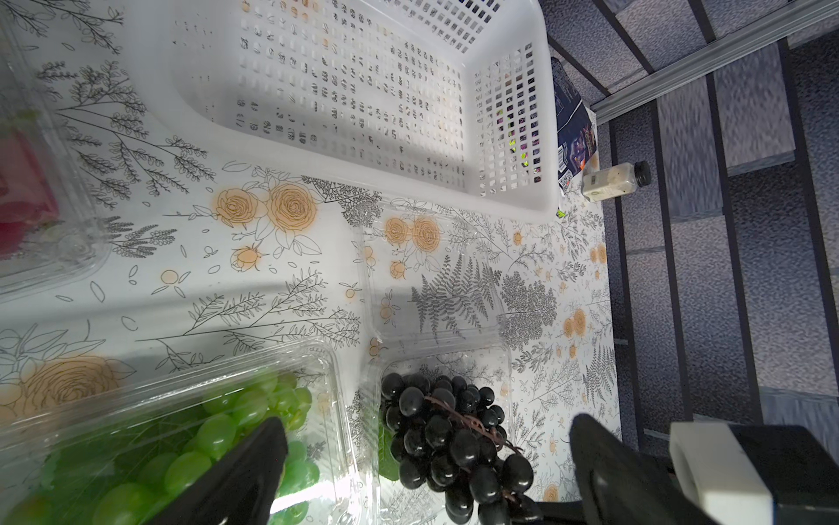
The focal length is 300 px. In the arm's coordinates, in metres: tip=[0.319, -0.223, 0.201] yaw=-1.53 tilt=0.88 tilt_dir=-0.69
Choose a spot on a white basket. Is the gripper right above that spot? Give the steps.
White basket: pixel (397, 97)
Spot straight below the gripper: (280, 355)
Error right in the picture ≈ 0.103 m
Error up in the picture ≈ 0.252 m
Picture right, in the arm's axes = (cos(yaw), sin(yaw)) = (cos(-1.53), sin(-1.53)) = (0.041, -0.999)
Picture up, in the arm's axes = (-sin(yaw), cos(yaw)) = (0.999, 0.041)
Move = error right × picture right + error up × picture up = 0.103 × (0.041, -0.999) + 0.252 × (0.999, 0.041) = (0.256, -0.093) m
Goal = tip + move = (0.319, -0.223) + (0.256, -0.093) = (0.575, -0.316) m
Distance to move = √(0.256² + (-0.093)²) = 0.272 m
Lined up (within 0.02 m)? 0.272 ≥ 0.02, so no
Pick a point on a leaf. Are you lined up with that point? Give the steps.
Leaf: pixel (310, 248)
Spot straight below the gripper: (280, 355)
Error right in the picture ≈ 0.019 m
Error up in the picture ≈ 0.084 m
Picture right, in the arm's axes = (cos(yaw), sin(yaw)) = (cos(-1.53), sin(-1.53)) = (0.041, -0.999)
Picture up, in the arm's axes = (-sin(yaw), cos(yaw)) = (0.999, 0.041)
Move = error right × picture right + error up × picture up = 0.019 × (0.041, -0.999) + 0.084 × (0.999, 0.041) = (0.085, -0.016) m
Goal = tip + move = (0.319, -0.223) + (0.085, -0.016) = (0.404, -0.239) m
Distance to move = √(0.085² + (-0.016)²) = 0.086 m
Lined up (within 0.02 m)? 0.086 ≥ 0.02, so no
